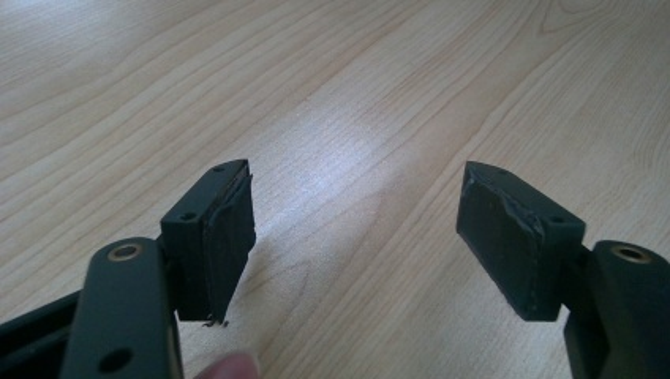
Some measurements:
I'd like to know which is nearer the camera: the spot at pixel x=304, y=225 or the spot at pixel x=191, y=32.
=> Comparing the spot at pixel x=304, y=225 with the spot at pixel x=191, y=32, the nearer to the camera is the spot at pixel x=304, y=225.
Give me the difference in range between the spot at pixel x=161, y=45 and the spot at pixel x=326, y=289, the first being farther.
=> How much farther the spot at pixel x=161, y=45 is than the spot at pixel x=326, y=289 from the camera: 41 mm.
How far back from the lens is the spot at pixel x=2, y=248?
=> The depth of the spot at pixel x=2, y=248 is 114 mm.
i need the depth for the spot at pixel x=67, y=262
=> The camera sees the spot at pixel x=67, y=262 at a depth of 114 mm.
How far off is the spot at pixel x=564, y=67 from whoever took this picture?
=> The spot at pixel x=564, y=67 appears at a camera distance of 178 mm.
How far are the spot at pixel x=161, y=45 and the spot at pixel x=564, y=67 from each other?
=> The vector from the spot at pixel x=161, y=45 to the spot at pixel x=564, y=67 has a length of 202 mm.
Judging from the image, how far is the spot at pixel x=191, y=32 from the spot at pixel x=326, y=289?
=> The direct distance between the spot at pixel x=191, y=32 and the spot at pixel x=326, y=289 works out to 137 mm.
